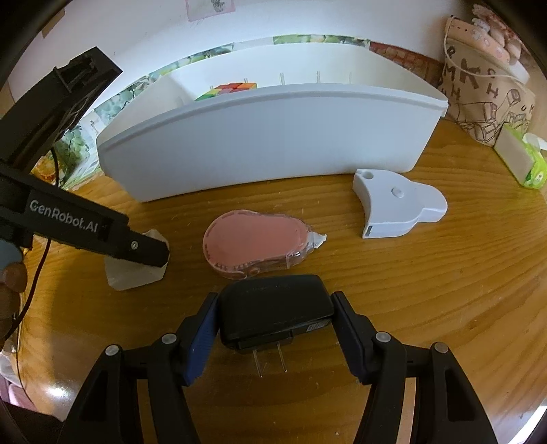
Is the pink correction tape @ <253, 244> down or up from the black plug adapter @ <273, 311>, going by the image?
Up.
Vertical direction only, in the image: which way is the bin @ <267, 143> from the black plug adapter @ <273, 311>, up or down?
Up.
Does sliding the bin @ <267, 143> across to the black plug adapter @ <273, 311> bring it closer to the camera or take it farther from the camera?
Closer.
